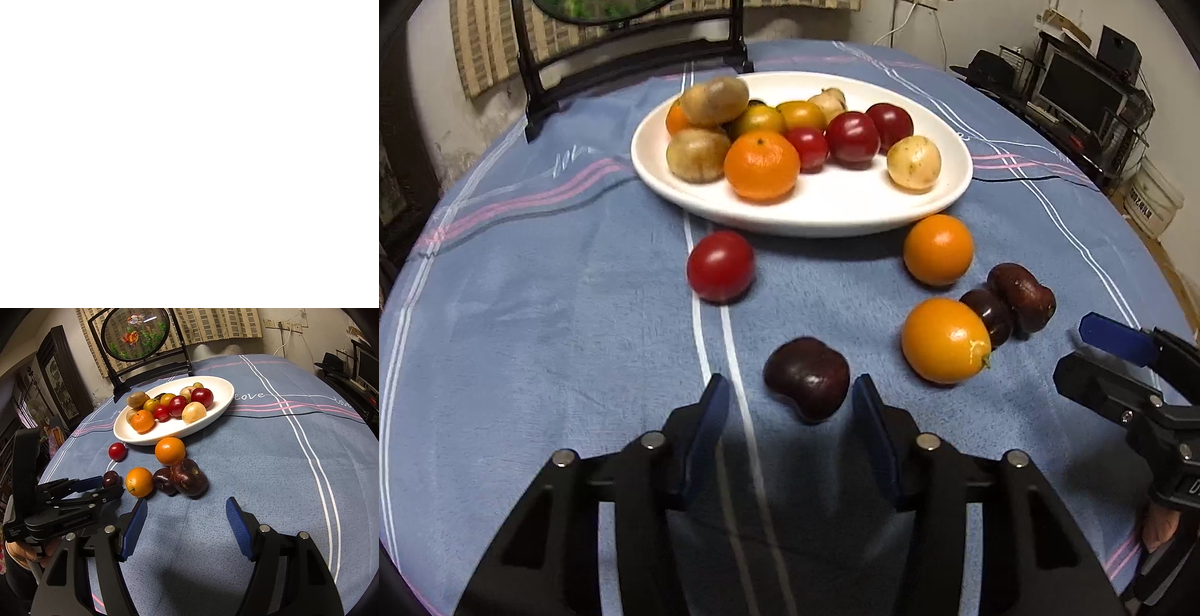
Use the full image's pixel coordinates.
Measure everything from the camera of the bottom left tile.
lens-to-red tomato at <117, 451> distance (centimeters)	22.6
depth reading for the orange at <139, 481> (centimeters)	15.2
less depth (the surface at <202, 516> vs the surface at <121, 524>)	surface at <121, 524>
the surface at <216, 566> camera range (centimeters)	9.9
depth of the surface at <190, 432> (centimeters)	20.0
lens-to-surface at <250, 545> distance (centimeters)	6.4
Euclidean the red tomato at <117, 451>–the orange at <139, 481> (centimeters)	10.7
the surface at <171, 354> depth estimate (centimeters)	44.9
